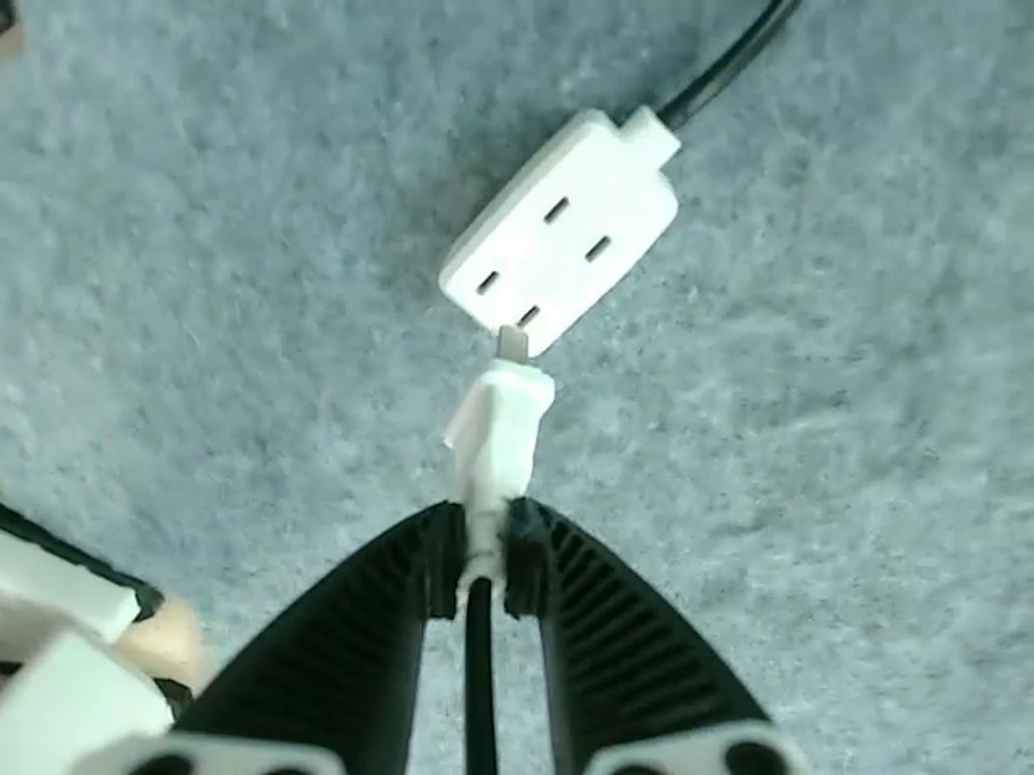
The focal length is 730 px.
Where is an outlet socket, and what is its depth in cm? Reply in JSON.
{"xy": [561, 242], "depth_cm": 15.3}
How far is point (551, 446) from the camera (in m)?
0.198
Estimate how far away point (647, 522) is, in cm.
20.8
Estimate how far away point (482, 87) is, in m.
0.157
